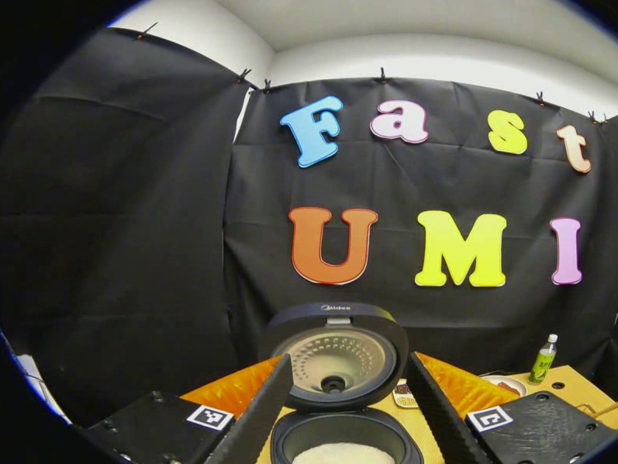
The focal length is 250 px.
### Distance of the surface at <454, 192> from the lens, in cm?
76.9

### Tell me which of the surface at <554, 208> and the surface at <188, 398> is more distant from the lens.
surface at <554, 208>

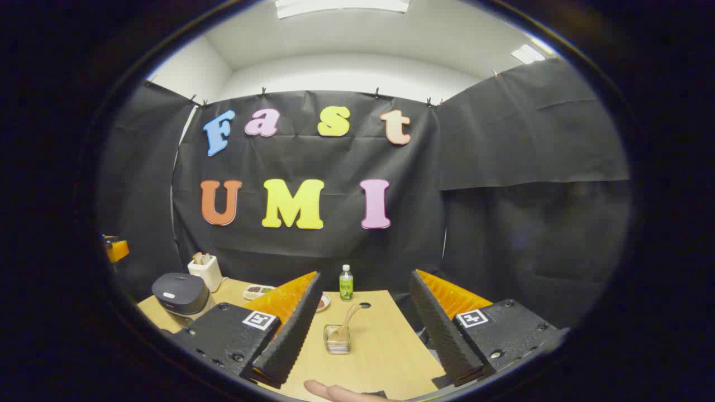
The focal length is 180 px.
### Distance of the chopstick holder @ <337, 338> from the lens, in cm?
40.1

### Tell me which of the surface at <392, 175> and the surface at <405, 325> is more distant from the lens.
surface at <392, 175>

